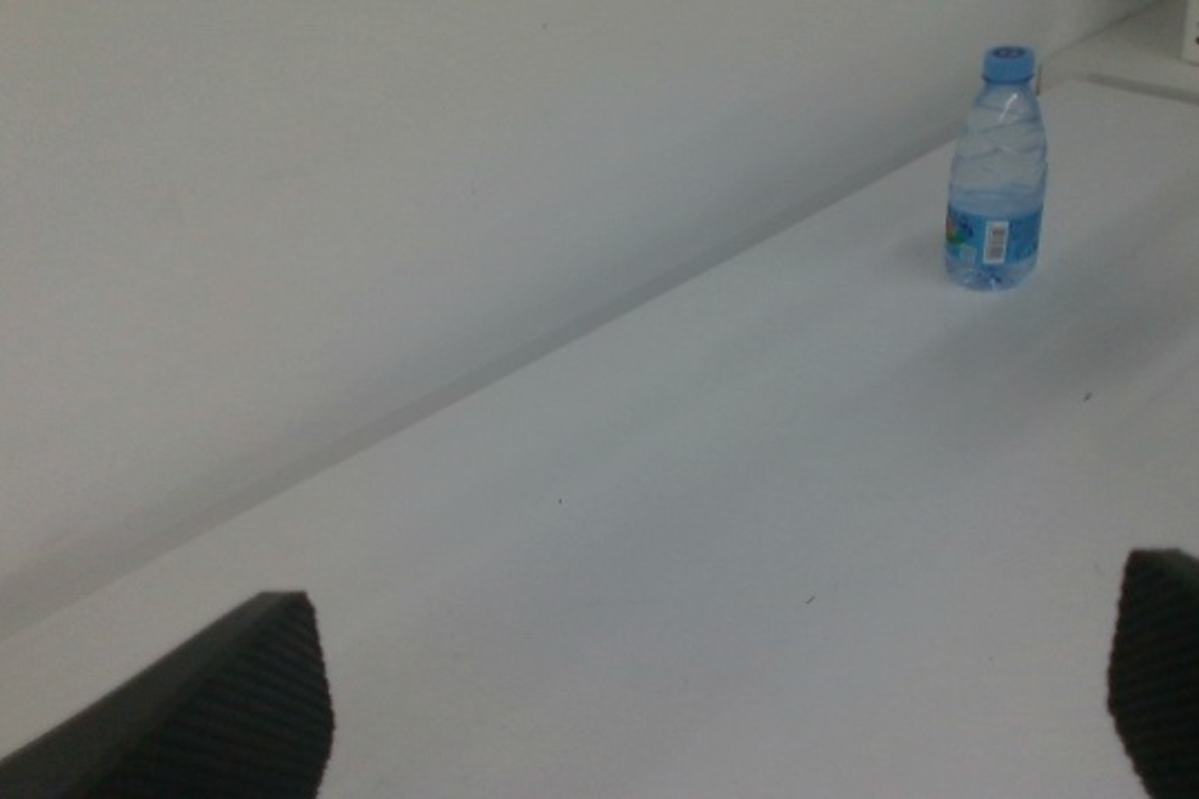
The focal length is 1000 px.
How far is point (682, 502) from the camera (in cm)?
59.3
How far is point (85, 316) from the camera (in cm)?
56.6
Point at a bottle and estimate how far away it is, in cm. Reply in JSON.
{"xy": [1000, 154], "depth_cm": 68.5}
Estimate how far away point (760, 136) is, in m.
0.82
